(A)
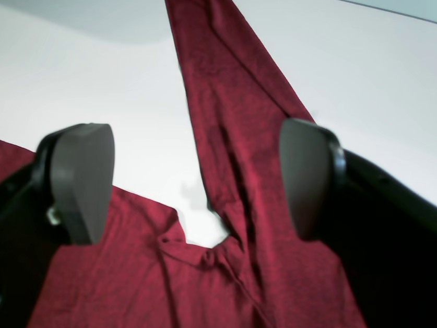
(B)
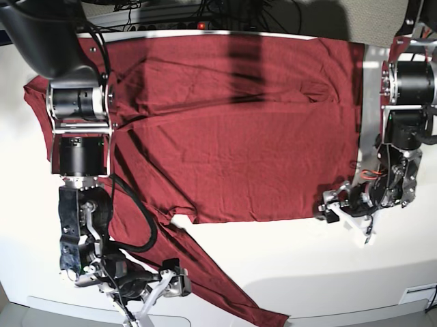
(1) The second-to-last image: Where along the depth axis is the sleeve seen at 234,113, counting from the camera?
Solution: 34 centimeters
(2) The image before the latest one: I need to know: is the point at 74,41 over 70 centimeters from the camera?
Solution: no
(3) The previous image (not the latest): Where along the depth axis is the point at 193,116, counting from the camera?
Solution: 34 centimeters
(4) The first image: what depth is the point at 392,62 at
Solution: 36 centimeters
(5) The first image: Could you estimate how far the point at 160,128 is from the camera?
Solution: 34 centimeters
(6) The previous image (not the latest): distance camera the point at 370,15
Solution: 37 centimeters
